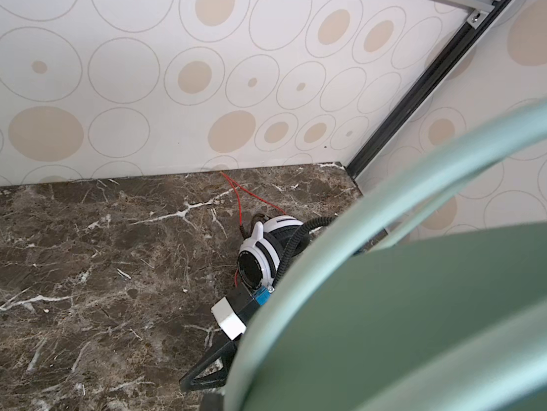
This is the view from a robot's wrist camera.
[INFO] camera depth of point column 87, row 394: 403 millimeters
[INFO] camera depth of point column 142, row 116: 551 millimeters
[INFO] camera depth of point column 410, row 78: 812 millimeters
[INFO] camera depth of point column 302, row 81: 664 millimeters
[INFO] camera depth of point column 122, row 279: 508 millimeters
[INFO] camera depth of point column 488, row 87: 741 millimeters
